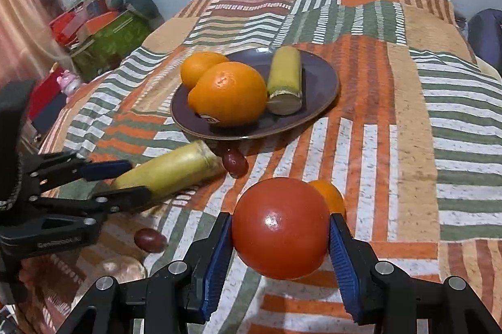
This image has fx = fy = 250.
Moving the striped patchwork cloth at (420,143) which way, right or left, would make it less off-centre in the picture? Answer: Left.
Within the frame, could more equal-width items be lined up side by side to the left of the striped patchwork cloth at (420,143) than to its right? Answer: Yes.
